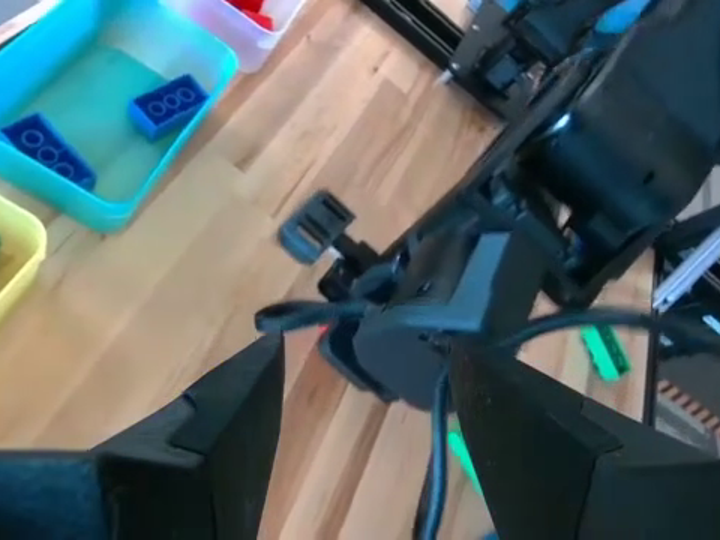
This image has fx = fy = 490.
A card covers exactly one half of the image, right or left. Which half must it be if the blue brick at 164,110 is showing?
[A] left
[B] right
Answer: B
Seen from the camera, to align the gripper with the blue brick at 164,110, should I move the blue brick at 164,110 left or right?
[A] left
[B] right
Answer: B
